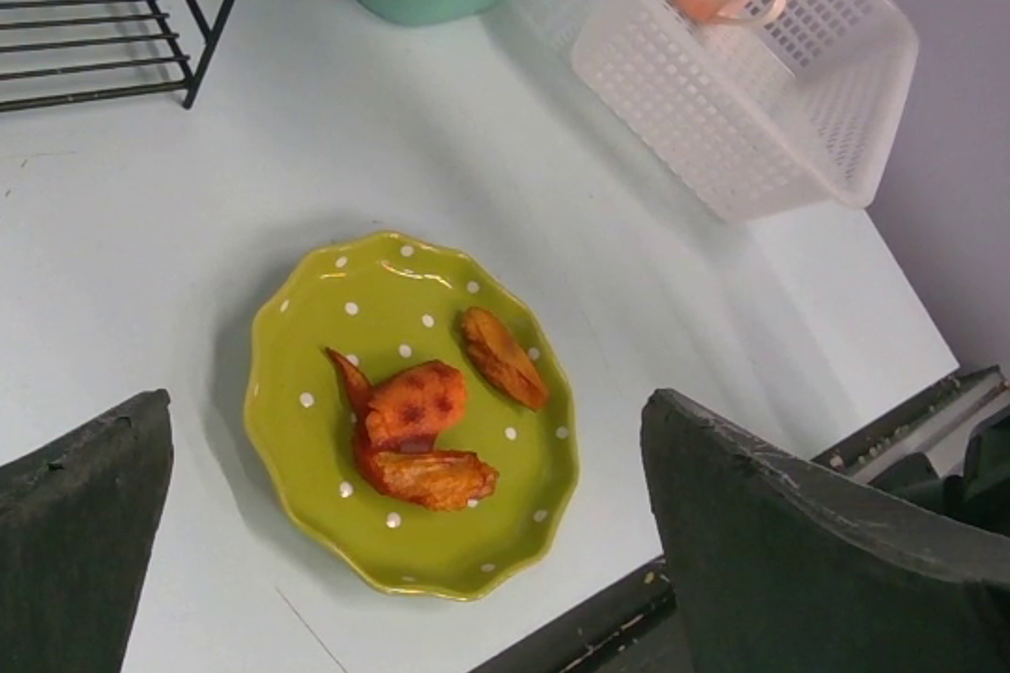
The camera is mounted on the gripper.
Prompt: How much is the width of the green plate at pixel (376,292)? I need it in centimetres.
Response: around 19.1 centimetres

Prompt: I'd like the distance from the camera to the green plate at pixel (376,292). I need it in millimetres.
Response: around 448 millimetres

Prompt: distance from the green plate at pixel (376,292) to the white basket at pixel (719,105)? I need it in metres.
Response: around 0.285 metres

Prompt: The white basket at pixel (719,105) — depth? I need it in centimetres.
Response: around 55.3 centimetres

